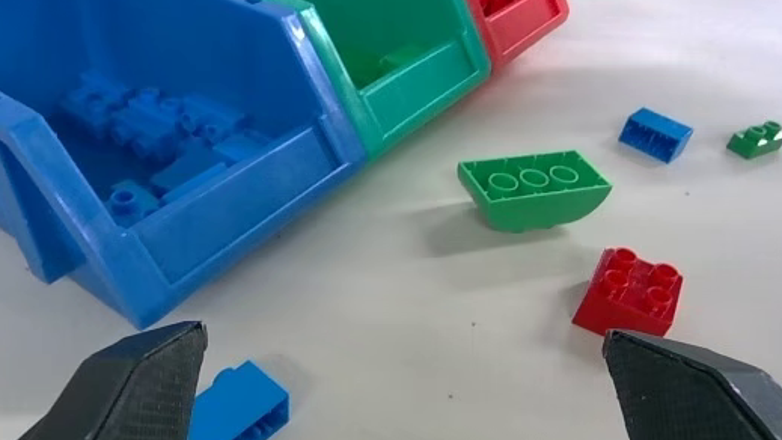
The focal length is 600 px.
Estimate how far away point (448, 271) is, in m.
0.241
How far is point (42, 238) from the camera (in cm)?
19.8
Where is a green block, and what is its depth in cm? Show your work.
Pixel: (553, 189)
Edge pixels: (473, 198), (609, 184)
Size in pixels = sqrt((609 - 473)^2 + (198 - 184)^2) = 137 px
True size ≈ 6.0 cm
Depth = focal length * true size / size in pixels = 600 * 6.0 / 137 = 26.3 cm
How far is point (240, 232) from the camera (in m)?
0.202
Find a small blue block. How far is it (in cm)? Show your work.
Pixel: (651, 131)
Edge pixels: (627, 122), (682, 147)
Size in pixels = sqrt((682 - 627)^2 + (147 - 122)^2) = 60 px
True size ≈ 3.1 cm
Depth = focal length * true size / size in pixels = 600 * 3.1 / 60 = 31.0 cm
